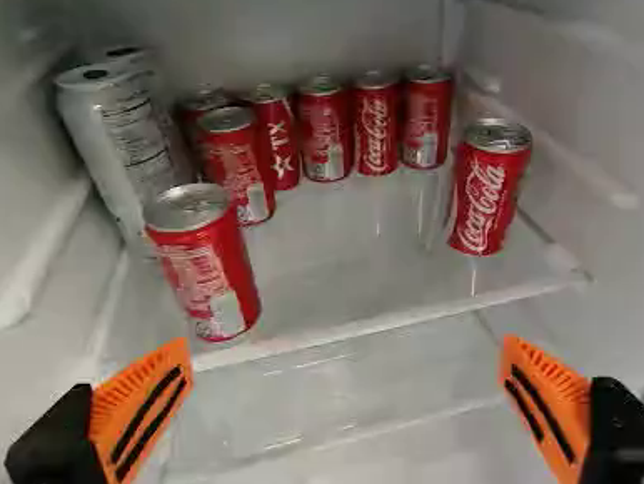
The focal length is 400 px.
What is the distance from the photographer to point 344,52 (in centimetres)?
43.9

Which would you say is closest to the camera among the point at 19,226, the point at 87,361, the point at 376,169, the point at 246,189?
the point at 19,226

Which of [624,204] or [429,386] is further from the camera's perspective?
[429,386]

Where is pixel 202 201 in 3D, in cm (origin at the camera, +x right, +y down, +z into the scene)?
(-7.7, -2.6, 26.4)

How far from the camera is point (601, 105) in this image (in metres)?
0.272

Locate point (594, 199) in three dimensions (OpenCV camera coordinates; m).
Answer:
(0.207, -0.032, 0.291)

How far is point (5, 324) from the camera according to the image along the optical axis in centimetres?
23.0

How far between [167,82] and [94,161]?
0.463ft

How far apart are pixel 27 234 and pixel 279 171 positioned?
240 mm

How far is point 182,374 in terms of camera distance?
0.177 m

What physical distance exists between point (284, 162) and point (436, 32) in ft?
0.725

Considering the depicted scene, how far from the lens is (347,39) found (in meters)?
0.432

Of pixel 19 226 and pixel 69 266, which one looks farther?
pixel 69 266

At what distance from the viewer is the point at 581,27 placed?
0.906 ft

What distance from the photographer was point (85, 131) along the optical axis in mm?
309

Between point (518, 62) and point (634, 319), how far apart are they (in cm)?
23.7

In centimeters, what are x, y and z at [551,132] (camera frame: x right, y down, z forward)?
(19.3, -9.2, 32.7)

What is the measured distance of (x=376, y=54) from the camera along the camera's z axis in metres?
0.445

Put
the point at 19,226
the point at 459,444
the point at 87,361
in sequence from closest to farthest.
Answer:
the point at 19,226
the point at 87,361
the point at 459,444

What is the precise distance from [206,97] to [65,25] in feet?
0.410

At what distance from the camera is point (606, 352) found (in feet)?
1.005

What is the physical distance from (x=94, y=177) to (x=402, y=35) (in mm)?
339

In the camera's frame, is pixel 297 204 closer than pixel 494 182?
No
